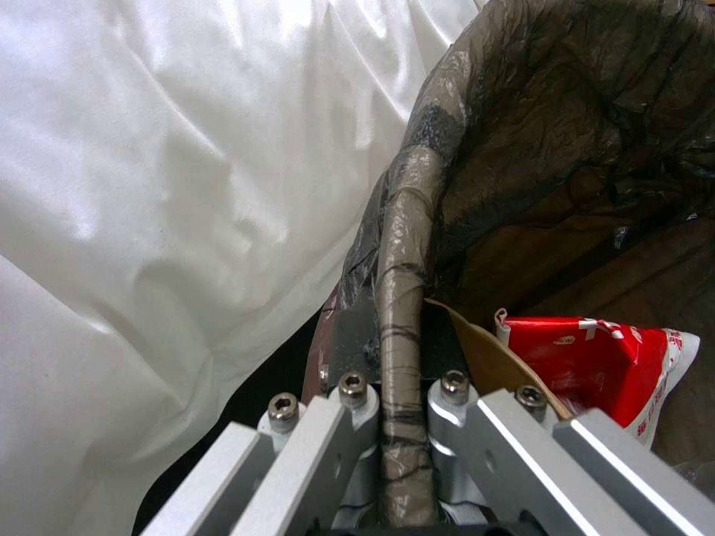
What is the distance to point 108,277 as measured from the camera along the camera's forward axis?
0.619 feet

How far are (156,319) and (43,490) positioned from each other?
3.06 inches

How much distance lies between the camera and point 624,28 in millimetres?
148

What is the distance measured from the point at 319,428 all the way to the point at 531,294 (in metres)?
0.198

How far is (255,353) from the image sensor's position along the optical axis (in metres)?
0.317

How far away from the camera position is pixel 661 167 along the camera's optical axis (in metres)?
0.195

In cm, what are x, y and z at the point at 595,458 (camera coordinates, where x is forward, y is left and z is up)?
(7.5, -5.0, -2.9)

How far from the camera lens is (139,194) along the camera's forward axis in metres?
0.199

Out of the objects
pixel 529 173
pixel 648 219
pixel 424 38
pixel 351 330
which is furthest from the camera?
pixel 424 38

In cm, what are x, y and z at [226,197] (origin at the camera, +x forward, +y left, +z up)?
(24.4, 8.8, 3.7)

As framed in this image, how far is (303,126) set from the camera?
27.8 centimetres

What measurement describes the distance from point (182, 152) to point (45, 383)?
113 mm

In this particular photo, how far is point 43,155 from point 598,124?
267 mm

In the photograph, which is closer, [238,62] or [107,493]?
[107,493]

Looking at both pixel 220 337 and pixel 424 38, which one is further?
pixel 424 38

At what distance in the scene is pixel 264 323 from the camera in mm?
306

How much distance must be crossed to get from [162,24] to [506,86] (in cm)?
19.0

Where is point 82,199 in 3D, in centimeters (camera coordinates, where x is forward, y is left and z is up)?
(17.8, 13.6, 2.7)

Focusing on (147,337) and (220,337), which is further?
(220,337)

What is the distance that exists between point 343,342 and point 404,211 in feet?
0.123

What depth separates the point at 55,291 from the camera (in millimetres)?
171

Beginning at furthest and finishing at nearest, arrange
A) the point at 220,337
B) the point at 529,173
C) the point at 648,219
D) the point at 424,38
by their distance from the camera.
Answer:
the point at 424,38
the point at 220,337
the point at 648,219
the point at 529,173

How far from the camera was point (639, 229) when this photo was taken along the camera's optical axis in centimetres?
22.0
